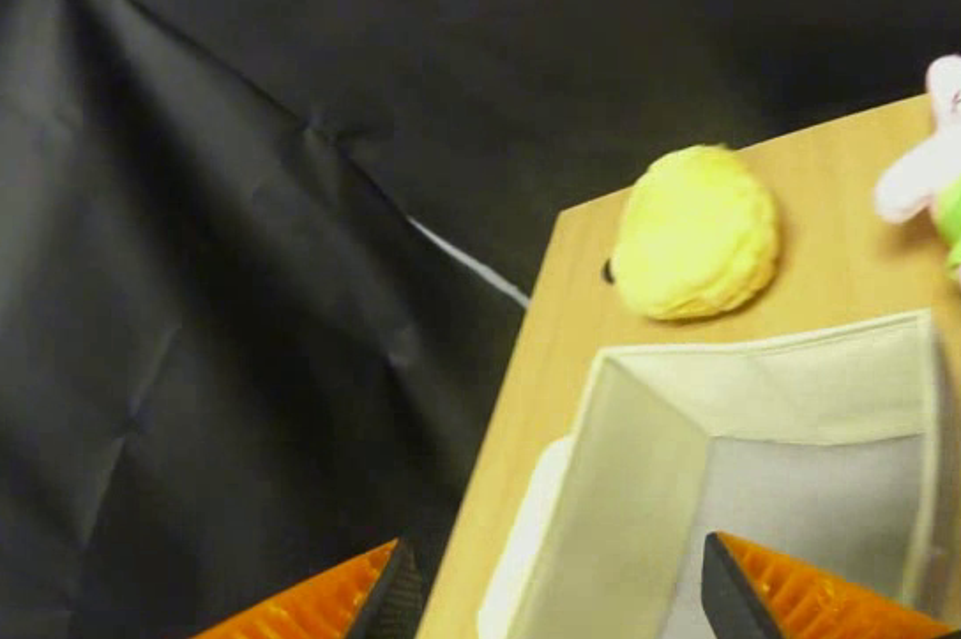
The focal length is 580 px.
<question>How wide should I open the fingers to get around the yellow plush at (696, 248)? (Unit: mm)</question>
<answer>~136 mm</answer>
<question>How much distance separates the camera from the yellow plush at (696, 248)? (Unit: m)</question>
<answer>~0.449 m</answer>
